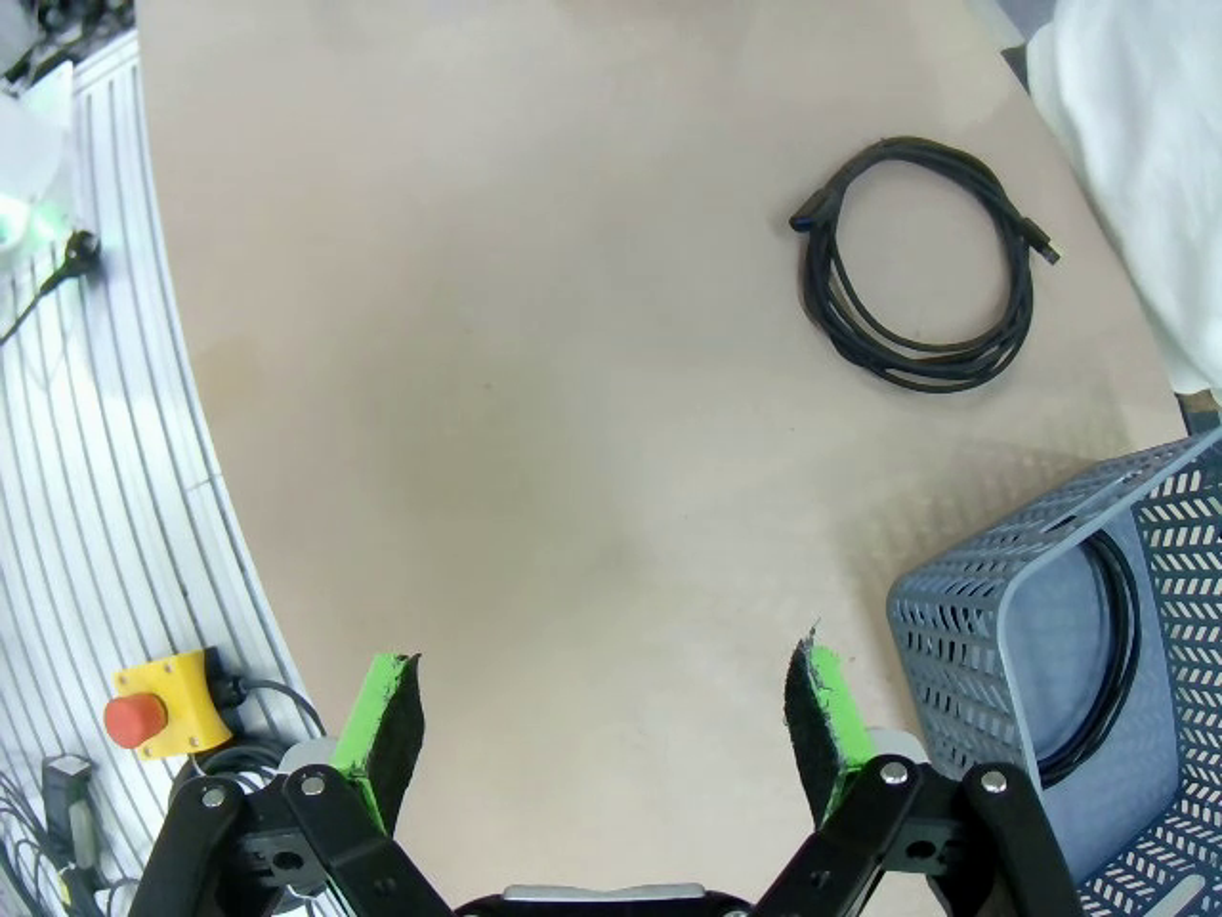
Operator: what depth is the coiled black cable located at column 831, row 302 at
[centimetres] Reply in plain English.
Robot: The scene depth at the coiled black cable located at column 831, row 302 is 35.6 cm.
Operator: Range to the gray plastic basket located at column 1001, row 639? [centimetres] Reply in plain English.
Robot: The camera is separated from the gray plastic basket located at column 1001, row 639 by 23.2 cm.
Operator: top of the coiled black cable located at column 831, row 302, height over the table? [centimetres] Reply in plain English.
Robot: Measured up from the table, the highest point of the coiled black cable located at column 831, row 302 is at 2.8 cm.
